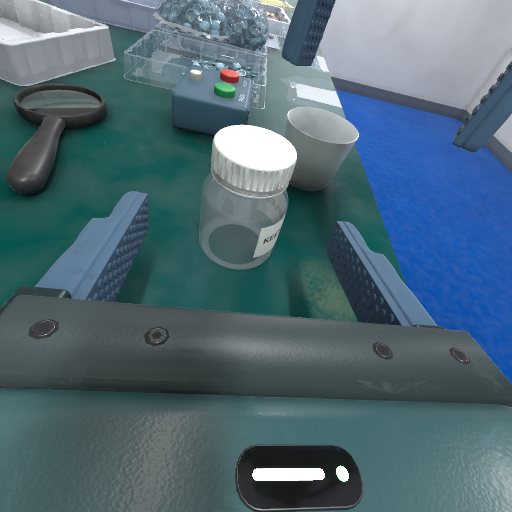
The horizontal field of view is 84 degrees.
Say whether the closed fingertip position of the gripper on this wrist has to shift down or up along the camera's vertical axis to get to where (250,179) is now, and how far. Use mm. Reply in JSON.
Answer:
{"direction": "up", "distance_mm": 26}

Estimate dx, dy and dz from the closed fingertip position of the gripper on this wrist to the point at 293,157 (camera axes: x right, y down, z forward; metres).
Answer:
(0.029, -0.042, 0.018)

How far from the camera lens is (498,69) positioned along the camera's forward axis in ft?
9.00

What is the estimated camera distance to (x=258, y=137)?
0.580 ft

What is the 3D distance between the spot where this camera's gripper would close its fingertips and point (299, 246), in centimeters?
10.5

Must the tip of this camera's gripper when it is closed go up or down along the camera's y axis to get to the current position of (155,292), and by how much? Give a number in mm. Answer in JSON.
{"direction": "down", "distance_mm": 41}

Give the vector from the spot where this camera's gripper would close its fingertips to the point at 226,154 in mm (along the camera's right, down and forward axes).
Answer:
(-10, -39, 5)

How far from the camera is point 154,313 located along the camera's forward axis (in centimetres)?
6.2

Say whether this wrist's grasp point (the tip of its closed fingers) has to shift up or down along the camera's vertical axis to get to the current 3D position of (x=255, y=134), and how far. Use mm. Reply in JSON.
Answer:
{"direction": "up", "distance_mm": 59}

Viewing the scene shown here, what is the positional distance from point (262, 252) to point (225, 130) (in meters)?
0.08

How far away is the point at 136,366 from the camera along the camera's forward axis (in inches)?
2.04

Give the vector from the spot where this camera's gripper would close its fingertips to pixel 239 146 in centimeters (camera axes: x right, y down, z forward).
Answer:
(-0.3, -4.6, 1.3)

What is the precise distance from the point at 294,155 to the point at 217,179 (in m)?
0.05

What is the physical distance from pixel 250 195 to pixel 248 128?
0.05 metres

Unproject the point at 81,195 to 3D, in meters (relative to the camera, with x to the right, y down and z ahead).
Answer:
(-0.144, -0.050, 0.235)

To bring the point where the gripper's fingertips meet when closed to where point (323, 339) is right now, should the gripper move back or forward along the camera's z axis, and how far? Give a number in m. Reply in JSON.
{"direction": "back", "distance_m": 0.086}

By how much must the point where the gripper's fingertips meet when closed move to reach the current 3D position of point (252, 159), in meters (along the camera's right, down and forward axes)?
(0.004, -0.037, 0.007)

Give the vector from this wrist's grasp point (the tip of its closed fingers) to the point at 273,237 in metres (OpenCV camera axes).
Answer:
(0.019, 0.004, 0.050)

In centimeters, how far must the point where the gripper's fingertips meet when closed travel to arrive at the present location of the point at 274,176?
3.3

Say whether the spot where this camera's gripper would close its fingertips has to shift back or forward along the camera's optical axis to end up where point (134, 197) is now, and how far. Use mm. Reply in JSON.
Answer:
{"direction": "back", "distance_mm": 21}
